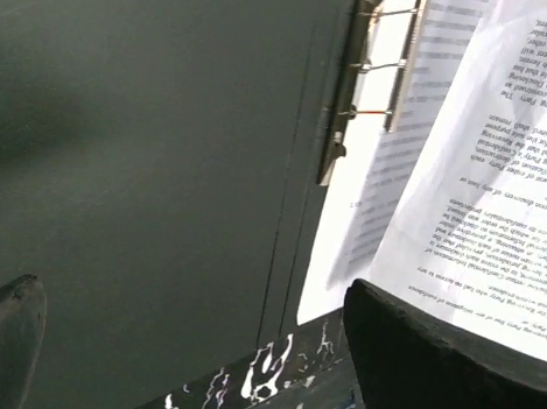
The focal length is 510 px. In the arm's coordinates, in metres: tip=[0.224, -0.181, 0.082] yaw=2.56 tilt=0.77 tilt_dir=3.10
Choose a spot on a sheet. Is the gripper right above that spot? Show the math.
Sheet: pixel (541, 249)
Spot straight below the gripper: (87, 209)
Error right in the image ~ 0.205 m
Error up in the image ~ -0.050 m
Image right, in the arm's axes = (cos(yaw), sin(yaw)) = (cos(2.56), sin(2.56)) = (-0.836, 0.549)
Image up, in the arm's axes = (-sin(yaw), cos(yaw)) = (-0.549, -0.836)
Move = error right * image right + error up * image up = 0.205 * (-0.836, 0.549) + (-0.050) * (-0.549, -0.836) = (-0.144, 0.154) m
Goal = tip + move = (0.224, -0.181) + (-0.144, 0.154) = (0.080, -0.027) m
Distance to move = sqrt((-0.144)**2 + 0.154**2) = 0.211 m
Lined up (within 0.02 m)? 0.211 >= 0.02, so no
